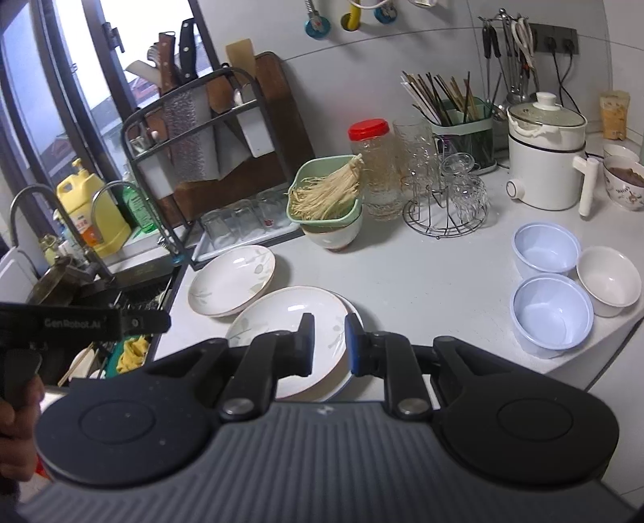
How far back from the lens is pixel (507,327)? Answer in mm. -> 332 mm
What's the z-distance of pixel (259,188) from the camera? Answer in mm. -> 656 mm
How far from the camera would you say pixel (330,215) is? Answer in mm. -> 510 mm
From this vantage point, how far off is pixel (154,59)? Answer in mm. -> 397 mm
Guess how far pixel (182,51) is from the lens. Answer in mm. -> 389 mm
